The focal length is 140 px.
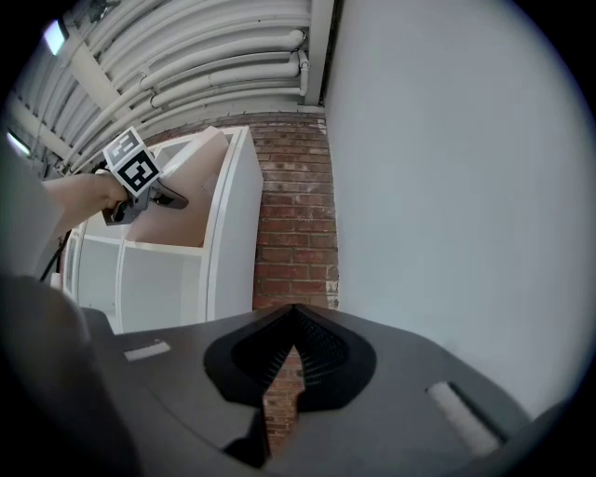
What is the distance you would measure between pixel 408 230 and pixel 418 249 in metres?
0.036

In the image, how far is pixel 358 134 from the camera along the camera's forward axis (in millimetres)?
346

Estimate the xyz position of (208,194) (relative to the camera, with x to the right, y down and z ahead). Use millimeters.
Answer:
(-245, -116, 334)

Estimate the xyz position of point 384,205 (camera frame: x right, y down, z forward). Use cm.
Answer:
(17.4, -6.4, 25.7)

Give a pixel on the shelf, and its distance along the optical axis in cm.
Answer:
(228, 219), 26.4 cm

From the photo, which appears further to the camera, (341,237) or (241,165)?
(341,237)

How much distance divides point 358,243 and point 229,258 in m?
0.331

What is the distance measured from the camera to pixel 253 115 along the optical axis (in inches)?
28.99

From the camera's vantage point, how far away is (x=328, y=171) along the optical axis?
2.076ft

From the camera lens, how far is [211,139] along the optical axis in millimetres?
248

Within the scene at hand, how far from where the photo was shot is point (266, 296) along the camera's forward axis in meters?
0.495

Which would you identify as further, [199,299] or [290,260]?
[290,260]

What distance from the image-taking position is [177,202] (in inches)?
10.17

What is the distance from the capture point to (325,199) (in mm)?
595

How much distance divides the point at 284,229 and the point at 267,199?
0.154 metres

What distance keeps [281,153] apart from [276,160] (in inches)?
2.27

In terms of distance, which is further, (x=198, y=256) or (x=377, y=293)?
(x=377, y=293)

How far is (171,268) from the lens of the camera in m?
0.372
